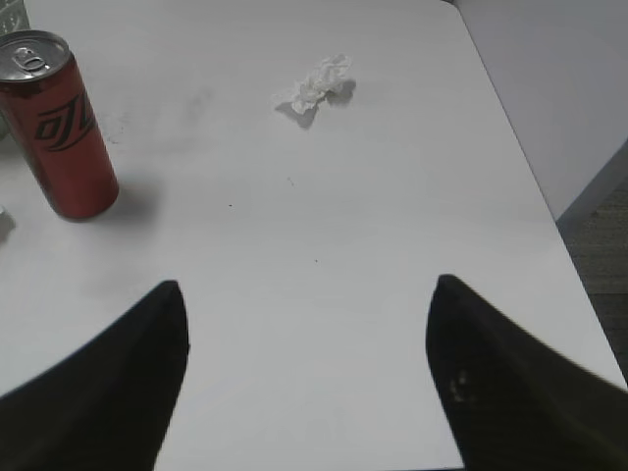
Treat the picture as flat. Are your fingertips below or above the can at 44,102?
below
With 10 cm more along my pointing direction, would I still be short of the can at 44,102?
yes
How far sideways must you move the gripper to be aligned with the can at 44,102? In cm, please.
left 16.0 cm
